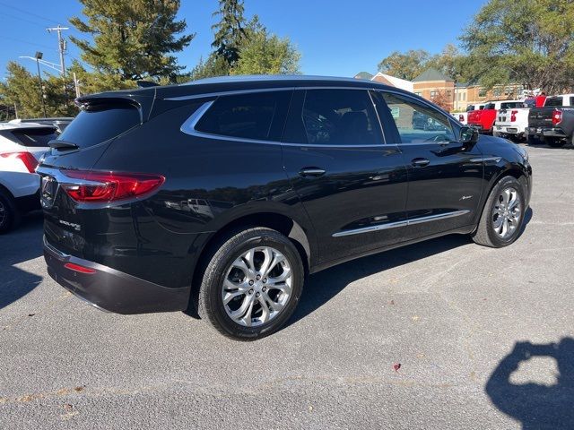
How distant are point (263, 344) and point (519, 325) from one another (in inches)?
76.7

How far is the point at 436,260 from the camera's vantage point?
4.80 m

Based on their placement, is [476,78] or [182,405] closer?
[182,405]

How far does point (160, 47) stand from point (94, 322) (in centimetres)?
2879

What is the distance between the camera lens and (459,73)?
44.0m

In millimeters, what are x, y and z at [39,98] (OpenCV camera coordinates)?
(-20285, -9574, 35812)

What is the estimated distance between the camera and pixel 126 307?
2820 millimetres

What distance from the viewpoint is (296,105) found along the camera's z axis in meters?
3.42

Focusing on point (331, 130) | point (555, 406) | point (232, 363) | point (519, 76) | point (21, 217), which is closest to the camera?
point (555, 406)

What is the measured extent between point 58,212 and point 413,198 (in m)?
2.90

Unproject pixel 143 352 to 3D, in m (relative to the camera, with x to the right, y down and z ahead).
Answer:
(-1.01, 0.97, 3.09)

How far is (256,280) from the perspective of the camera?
3.15m

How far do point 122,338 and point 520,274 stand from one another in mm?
3704

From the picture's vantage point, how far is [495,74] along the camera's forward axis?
38188mm

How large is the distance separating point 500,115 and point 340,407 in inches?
816

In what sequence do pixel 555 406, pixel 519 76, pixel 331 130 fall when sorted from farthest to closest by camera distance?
pixel 519 76
pixel 331 130
pixel 555 406

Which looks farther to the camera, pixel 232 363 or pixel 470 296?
pixel 470 296

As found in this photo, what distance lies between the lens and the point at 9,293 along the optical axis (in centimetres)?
418

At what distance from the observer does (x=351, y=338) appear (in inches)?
127

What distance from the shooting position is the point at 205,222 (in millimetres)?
2836

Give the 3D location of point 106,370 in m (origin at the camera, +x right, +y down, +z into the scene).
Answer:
(-1.19, 1.03, 2.88)

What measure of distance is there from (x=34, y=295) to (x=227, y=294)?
2.24 meters

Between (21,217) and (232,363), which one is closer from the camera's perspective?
(232,363)
